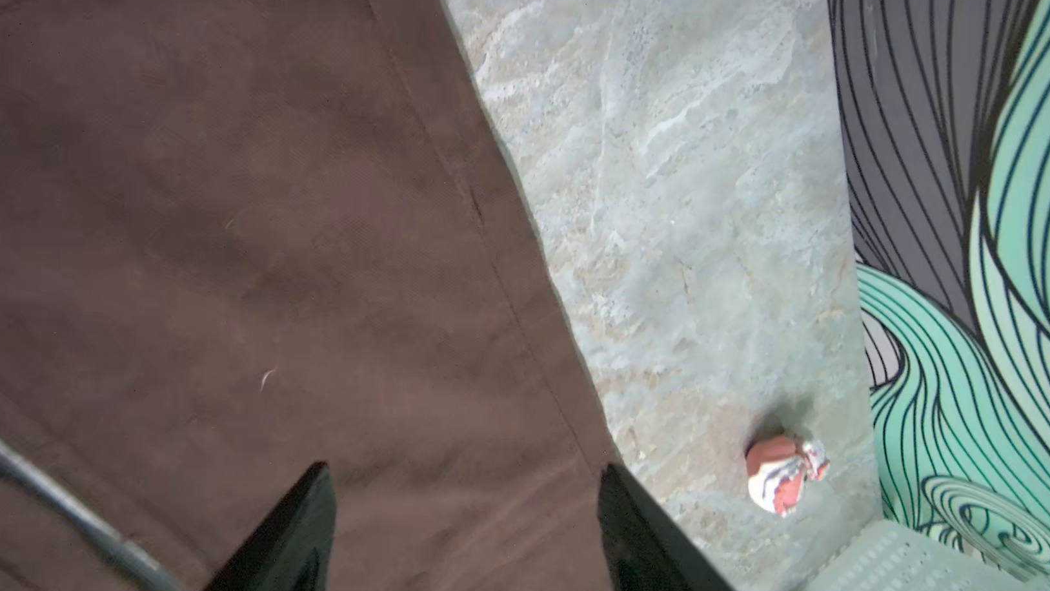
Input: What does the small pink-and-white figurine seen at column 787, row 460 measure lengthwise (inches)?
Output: 2.3 in
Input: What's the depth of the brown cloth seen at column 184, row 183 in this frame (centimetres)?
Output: 15.9 cm
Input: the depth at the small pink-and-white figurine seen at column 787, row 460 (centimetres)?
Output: 31.3 cm
